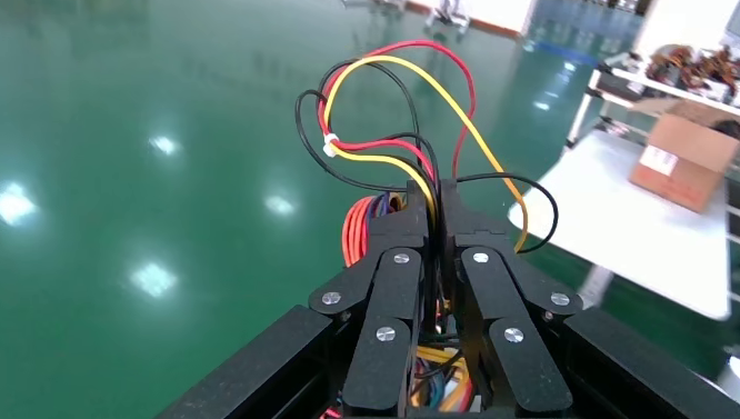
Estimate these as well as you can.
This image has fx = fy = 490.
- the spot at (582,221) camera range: 136.2 cm
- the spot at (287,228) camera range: 220.6 cm
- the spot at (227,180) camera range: 244.5 cm
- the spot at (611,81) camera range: 206.3 cm
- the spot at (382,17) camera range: 590.4 cm
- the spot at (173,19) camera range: 435.8 cm
